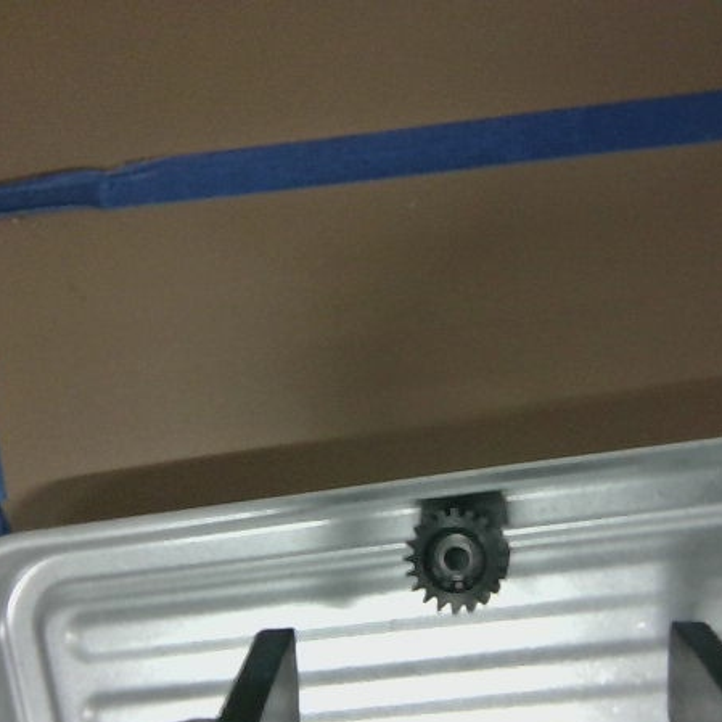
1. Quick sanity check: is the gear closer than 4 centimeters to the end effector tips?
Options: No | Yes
Yes
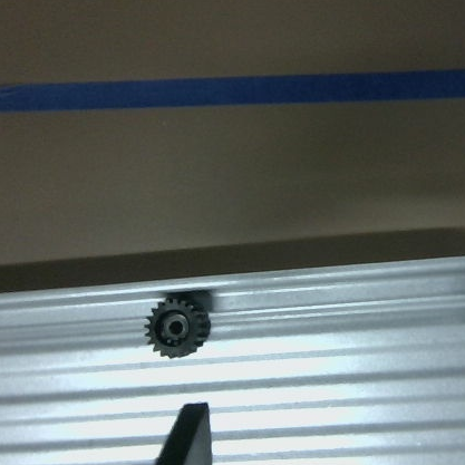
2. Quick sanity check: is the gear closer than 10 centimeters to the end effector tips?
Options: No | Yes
Yes
